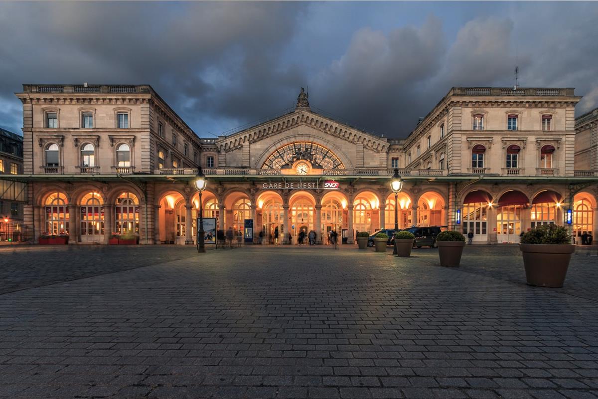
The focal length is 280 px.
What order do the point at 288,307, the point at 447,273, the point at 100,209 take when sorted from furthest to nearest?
1. the point at 100,209
2. the point at 447,273
3. the point at 288,307

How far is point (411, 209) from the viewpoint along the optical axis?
96.0 feet

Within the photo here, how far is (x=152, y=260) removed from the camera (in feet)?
43.2

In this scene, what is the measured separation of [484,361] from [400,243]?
11871 millimetres

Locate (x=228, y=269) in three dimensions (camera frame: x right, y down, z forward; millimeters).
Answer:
(-2574, 2556, 10055)

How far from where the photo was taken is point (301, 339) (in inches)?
155

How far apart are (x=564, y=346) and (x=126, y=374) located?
5553 millimetres

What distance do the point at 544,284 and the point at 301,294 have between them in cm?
642

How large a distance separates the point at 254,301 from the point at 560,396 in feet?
15.5

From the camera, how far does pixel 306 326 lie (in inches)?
175

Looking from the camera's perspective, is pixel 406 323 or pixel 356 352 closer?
pixel 356 352

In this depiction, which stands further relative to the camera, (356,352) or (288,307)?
(288,307)

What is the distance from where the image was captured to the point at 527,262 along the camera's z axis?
24.6 feet

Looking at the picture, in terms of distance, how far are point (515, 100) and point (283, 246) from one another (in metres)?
27.6

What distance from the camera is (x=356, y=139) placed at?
35.7 meters

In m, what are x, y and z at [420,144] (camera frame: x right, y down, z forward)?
(16.15, -7.26, 36.66)

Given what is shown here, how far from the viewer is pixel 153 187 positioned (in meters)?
27.8

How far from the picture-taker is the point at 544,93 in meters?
28.5

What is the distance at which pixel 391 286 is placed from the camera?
24.2ft

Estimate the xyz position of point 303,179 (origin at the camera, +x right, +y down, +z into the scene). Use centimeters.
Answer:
(47, -194, 2719)

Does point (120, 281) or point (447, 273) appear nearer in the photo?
point (120, 281)

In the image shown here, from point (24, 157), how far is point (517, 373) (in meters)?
38.2

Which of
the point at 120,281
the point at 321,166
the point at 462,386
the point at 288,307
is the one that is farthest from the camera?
the point at 321,166
